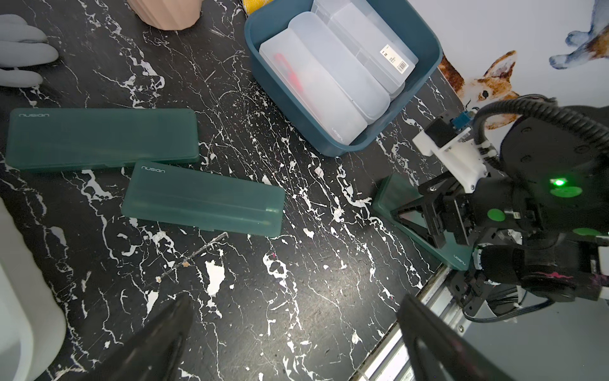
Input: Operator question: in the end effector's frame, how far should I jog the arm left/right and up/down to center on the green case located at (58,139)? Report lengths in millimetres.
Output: It's 281 millimetres to the left and 21 millimetres up in the gripper's frame.
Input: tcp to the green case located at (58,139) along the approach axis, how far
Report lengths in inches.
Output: Estimated 7.2 inches.
